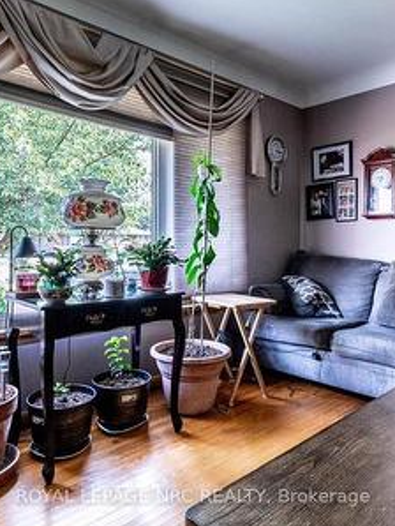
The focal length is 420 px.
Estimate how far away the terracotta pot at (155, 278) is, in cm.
219.7
